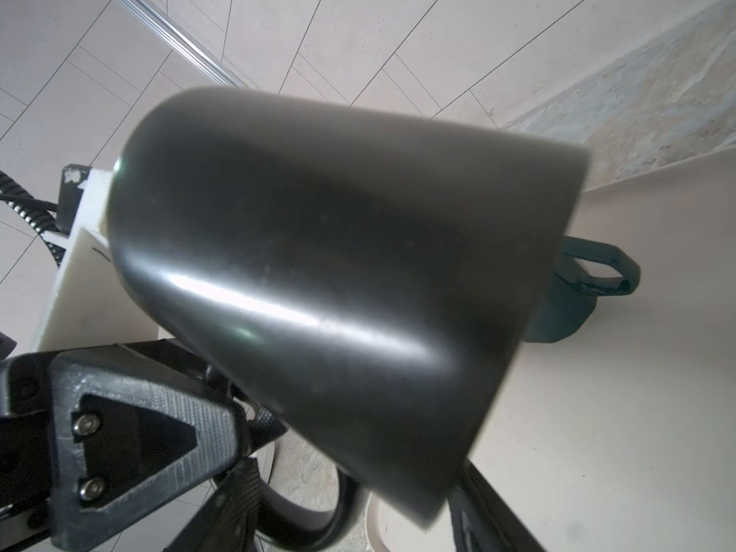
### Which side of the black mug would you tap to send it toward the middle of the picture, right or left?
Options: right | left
right

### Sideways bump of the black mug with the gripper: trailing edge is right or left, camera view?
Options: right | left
left

